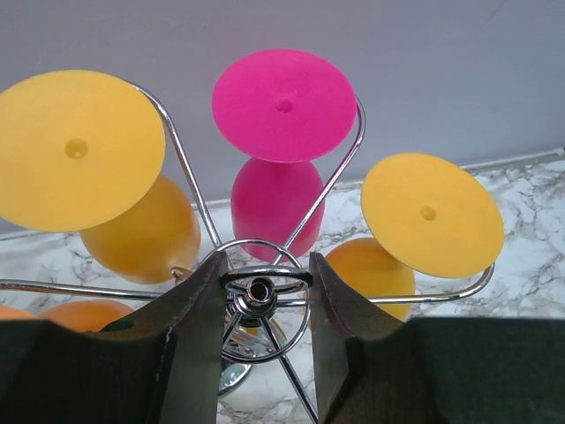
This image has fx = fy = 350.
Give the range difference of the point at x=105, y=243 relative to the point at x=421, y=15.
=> Roughly -0.106 m
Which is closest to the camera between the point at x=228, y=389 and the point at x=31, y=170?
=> The point at x=31, y=170
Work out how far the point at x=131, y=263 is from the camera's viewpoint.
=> Roughly 0.206 m
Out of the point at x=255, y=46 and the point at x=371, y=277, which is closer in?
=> The point at x=371, y=277
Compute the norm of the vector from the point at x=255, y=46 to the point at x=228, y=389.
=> Roughly 0.385 m
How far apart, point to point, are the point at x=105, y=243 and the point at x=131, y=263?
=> Roughly 0.021 m
